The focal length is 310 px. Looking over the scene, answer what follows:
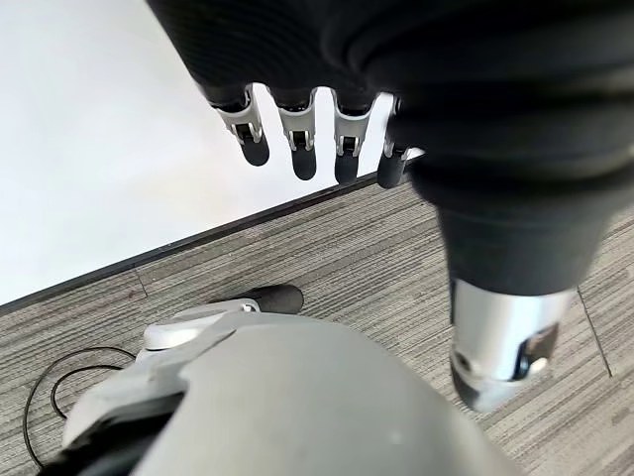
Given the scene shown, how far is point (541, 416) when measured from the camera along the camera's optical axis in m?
0.610

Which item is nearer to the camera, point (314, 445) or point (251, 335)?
point (314, 445)

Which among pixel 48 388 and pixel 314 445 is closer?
pixel 314 445

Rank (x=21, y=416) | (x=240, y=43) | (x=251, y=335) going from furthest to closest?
1. (x=21, y=416)
2. (x=251, y=335)
3. (x=240, y=43)

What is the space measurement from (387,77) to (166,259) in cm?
56.3

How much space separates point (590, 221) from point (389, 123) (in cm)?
3.8

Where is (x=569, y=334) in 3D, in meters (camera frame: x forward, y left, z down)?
(0.635, -0.504, 0.159)

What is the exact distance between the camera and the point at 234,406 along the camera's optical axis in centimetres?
8.1

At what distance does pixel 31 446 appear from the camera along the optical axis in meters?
0.485

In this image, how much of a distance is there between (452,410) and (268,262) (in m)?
0.477

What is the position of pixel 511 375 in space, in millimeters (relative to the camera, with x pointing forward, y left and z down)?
(72, -44, 28)

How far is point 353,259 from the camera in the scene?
583 millimetres

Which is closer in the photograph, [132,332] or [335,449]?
[335,449]

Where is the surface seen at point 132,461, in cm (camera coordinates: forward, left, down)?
(7.8, 4.9, 5.2)

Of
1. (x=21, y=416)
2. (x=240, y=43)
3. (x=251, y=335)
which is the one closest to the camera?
(x=240, y=43)

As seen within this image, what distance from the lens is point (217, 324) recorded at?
16.6 centimetres

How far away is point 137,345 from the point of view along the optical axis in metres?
0.521

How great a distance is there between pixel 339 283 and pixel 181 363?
0.479m

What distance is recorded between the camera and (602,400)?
0.640 meters

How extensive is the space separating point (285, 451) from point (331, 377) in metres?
0.030

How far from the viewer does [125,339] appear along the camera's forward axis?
1.699 ft

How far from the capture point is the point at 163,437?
74 mm
